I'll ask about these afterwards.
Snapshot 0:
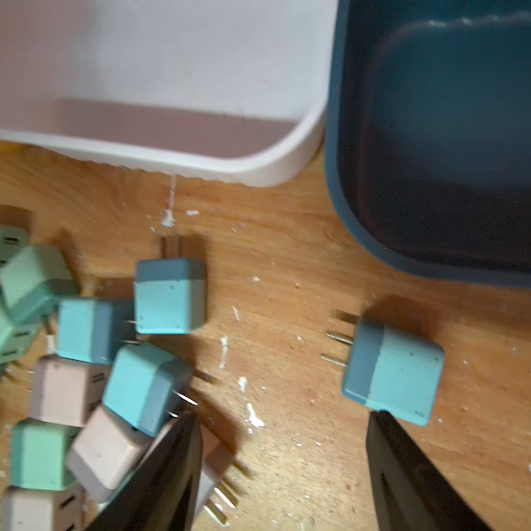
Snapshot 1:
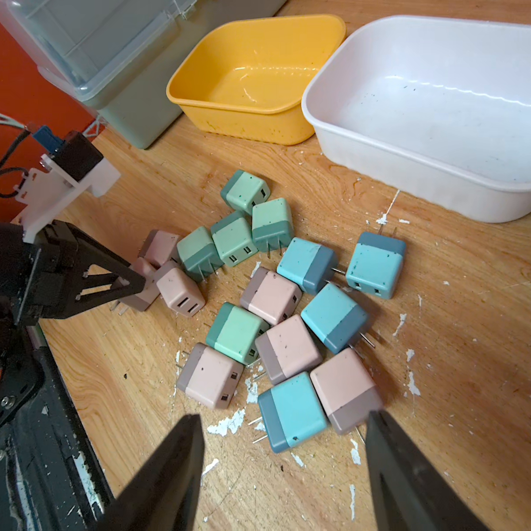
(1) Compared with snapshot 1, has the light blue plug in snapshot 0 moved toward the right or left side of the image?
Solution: Left
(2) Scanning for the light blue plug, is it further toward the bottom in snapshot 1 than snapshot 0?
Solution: Yes
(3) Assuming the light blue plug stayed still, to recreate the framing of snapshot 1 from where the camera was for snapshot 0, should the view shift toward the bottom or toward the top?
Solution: Toward the top
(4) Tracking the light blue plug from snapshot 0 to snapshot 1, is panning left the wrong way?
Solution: Yes
